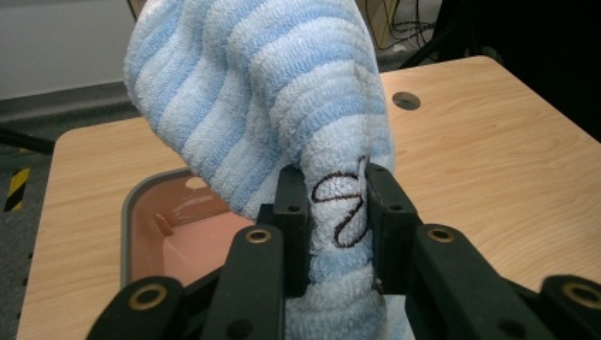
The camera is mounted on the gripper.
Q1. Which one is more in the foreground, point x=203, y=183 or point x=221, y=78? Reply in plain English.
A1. The closer one is point x=221, y=78.

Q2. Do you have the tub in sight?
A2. Yes.

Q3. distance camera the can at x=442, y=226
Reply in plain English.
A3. I'd need a view that shows the can, and this one doesn't.

